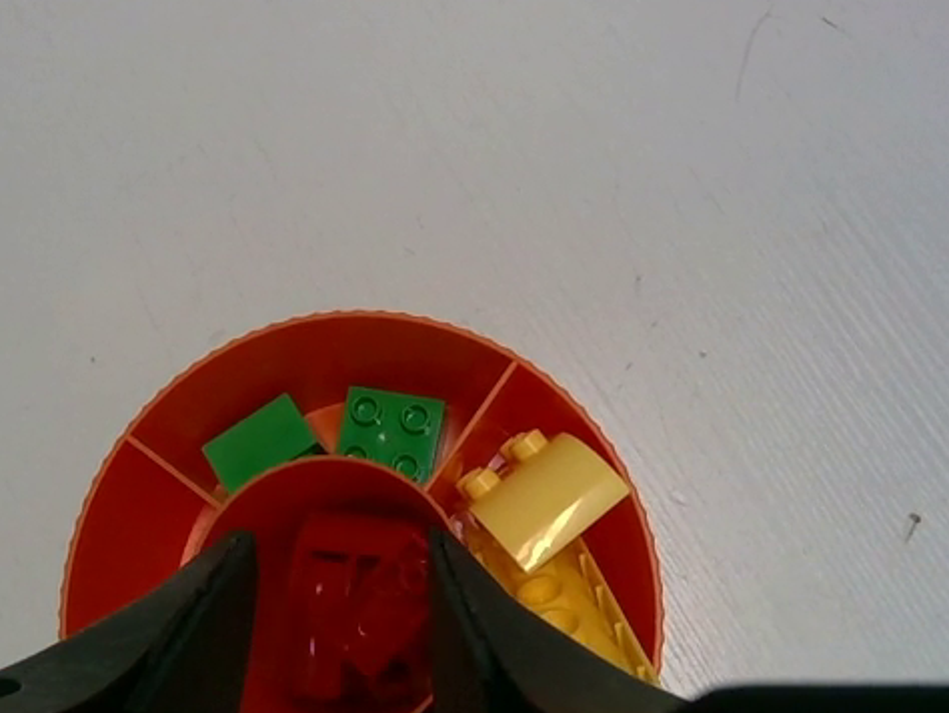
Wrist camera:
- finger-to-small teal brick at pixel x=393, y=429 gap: 10.0 cm
